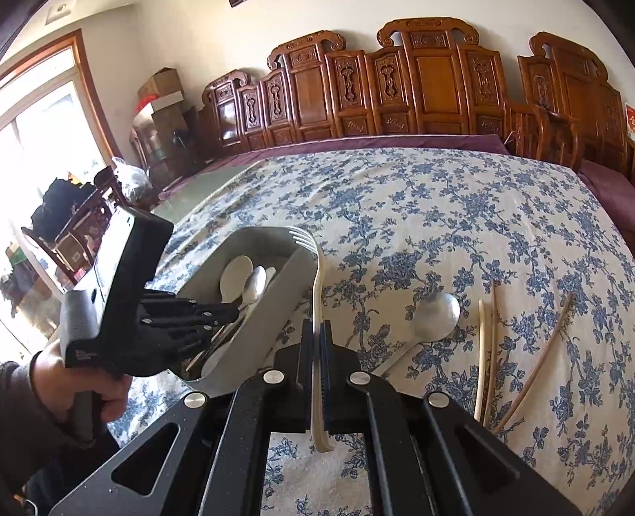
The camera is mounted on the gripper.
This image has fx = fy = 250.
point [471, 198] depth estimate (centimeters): 35.2
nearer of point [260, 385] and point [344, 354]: point [260, 385]
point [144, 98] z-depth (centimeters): 142.0
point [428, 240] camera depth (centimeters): 30.3
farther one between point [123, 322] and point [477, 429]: point [123, 322]
